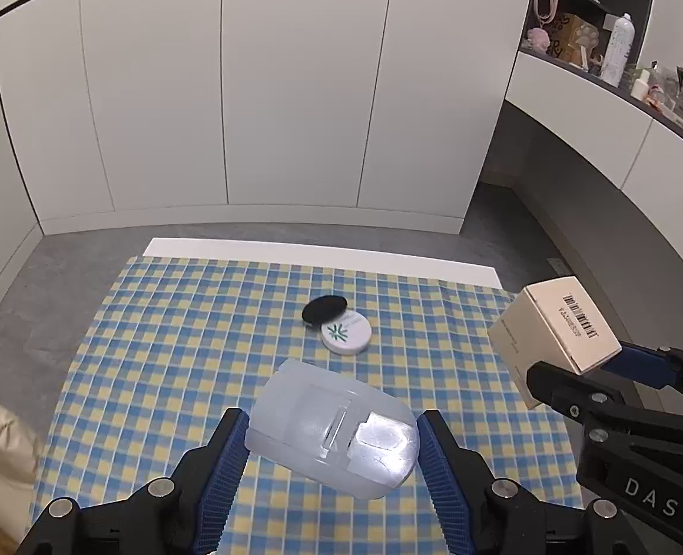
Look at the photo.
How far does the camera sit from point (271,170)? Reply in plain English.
The camera depth at point (271,170) is 122.0 centimetres.
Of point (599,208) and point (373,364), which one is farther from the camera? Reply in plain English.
Comparing point (373,364) with point (599,208), the object at greater depth is point (599,208).
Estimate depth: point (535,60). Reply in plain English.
From where the picture was taken, point (535,60) is about 83.4 centimetres away.
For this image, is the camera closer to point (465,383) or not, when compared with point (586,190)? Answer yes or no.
yes
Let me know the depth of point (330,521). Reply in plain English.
From the look of it, point (330,521) is 27.1 centimetres from the camera.
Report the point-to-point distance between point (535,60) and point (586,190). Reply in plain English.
The Euclidean distance from point (535,60) to point (586,190) measures 78.6 centimetres.
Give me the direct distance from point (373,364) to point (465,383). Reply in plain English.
The actual distance between point (373,364) and point (465,383) is close to 11.5 centimetres.
